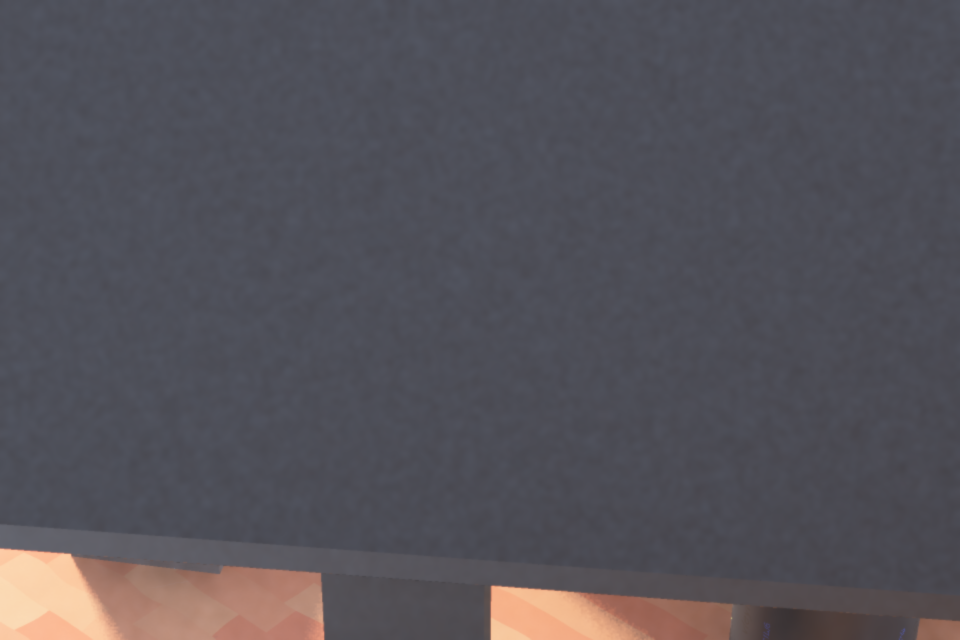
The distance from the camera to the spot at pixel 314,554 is 642 millimeters.
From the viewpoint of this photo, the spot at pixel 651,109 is 540 millimeters away.
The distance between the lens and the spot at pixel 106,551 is 651 millimeters.
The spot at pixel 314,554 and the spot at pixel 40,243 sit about 137 millimeters from each other.
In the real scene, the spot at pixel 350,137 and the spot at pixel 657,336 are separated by 108 millimeters, point to point.
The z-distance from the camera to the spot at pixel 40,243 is 586 millimeters.
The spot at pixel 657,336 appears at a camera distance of 580 millimeters.
